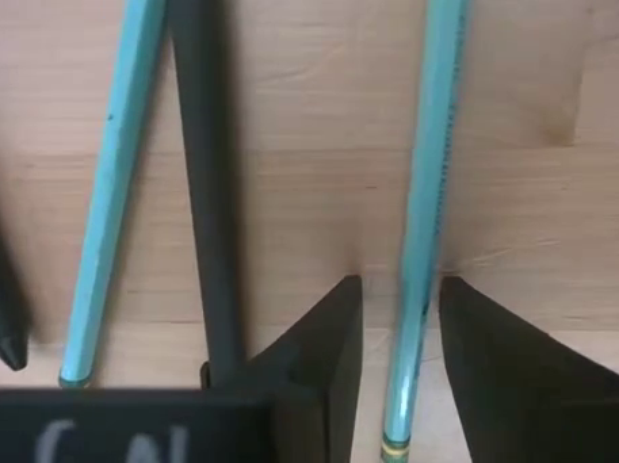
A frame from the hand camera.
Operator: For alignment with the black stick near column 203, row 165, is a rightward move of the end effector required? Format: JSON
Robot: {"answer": false}
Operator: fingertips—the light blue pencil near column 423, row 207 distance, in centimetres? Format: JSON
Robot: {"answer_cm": 2.7}
